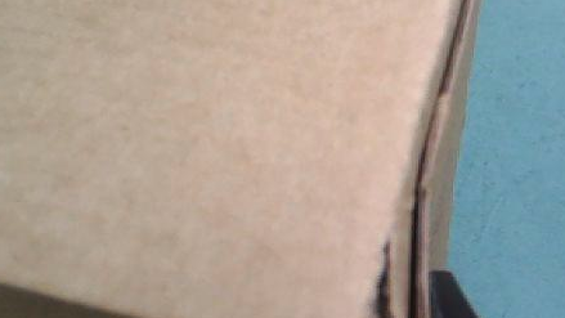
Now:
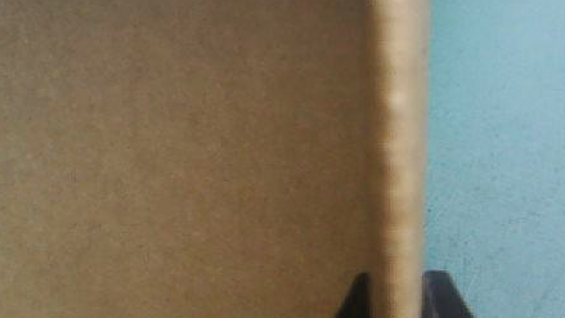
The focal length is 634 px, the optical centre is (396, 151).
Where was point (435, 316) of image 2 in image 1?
on the gripper
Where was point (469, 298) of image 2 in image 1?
[489, 232]
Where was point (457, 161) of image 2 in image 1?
[474, 64]
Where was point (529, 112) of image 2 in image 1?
out of view
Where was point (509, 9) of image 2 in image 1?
out of view
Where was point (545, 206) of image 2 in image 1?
out of view
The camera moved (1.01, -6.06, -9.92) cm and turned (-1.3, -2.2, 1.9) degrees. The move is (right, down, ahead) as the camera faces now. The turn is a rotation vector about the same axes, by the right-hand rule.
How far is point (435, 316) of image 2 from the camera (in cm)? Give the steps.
Same point in image 1: it moves with the camera, so can't triangulate
Depth by eye: about 10.1 cm
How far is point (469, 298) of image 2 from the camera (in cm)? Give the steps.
Same point in image 1: (489, 232)
Lens distortion: small
With the camera's turn undone = (489, 232) rotated by (1.3, 2.2, -1.9) degrees = (516, 214)
Shift in y = 214 - 298 = -84 px
Pixels from centre = 214 - 151 = 63 px
Depth = (focal length * move down - pixels from centre * move ahead) / shift = (634 * (-6.06) - 63 * (-9.92)) / (-84) = (-3842.04 - (-624.96)) / (-84) = -3217.08 / (-84) = 38.3 cm
